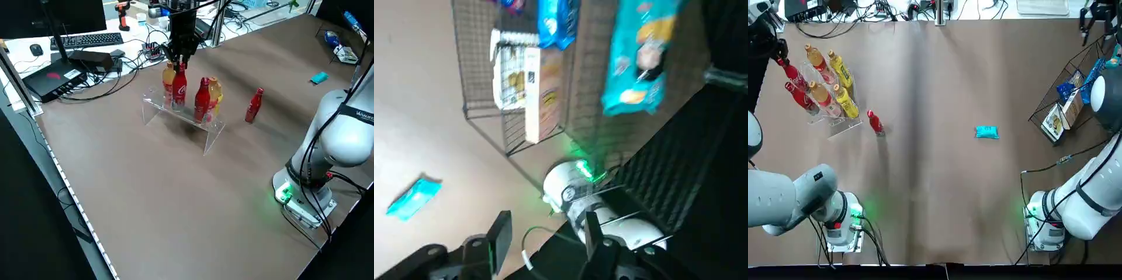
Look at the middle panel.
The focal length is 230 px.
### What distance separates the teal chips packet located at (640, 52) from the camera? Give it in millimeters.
177 millimeters

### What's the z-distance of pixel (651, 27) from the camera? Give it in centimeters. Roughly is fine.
17 centimeters

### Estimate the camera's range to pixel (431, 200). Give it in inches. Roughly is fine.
23 inches

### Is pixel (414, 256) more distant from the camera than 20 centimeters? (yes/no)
No

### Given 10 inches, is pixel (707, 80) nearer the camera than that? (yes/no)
No

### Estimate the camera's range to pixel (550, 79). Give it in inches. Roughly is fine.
15 inches

